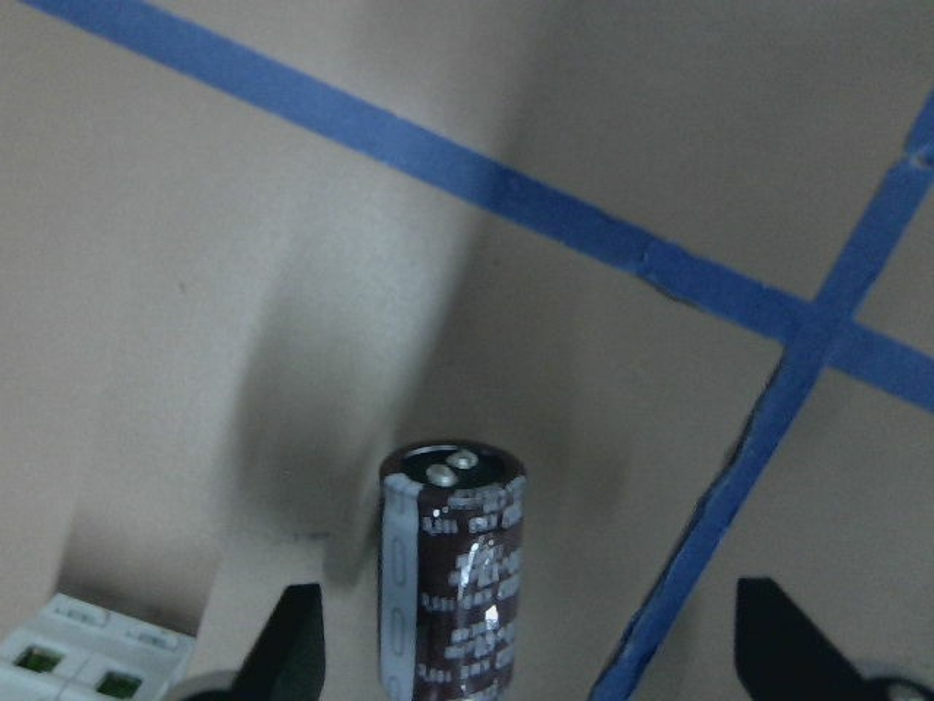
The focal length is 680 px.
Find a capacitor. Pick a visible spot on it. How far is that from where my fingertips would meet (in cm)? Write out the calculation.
Where the fingertips would meet: pixel (523, 595), depth: about 16.0 cm
Capacitor: pixel (453, 492), depth: about 12.9 cm
Forward = object depth - fingertip depth = 12.9 - 16.0 = -3.1 cm
Right of the fingertips: about -1.6 cm
Down from the fingertips: about -3.1 cm
Straight-line distance = sqrt(forward^2 + right^2 + down^2) = sqrt((-3.1)^2 + (-1.6)^2 + (-3.1)^2) = 4.7 cm
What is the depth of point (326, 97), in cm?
13.6
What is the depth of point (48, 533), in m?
0.16
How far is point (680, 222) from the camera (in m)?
0.14
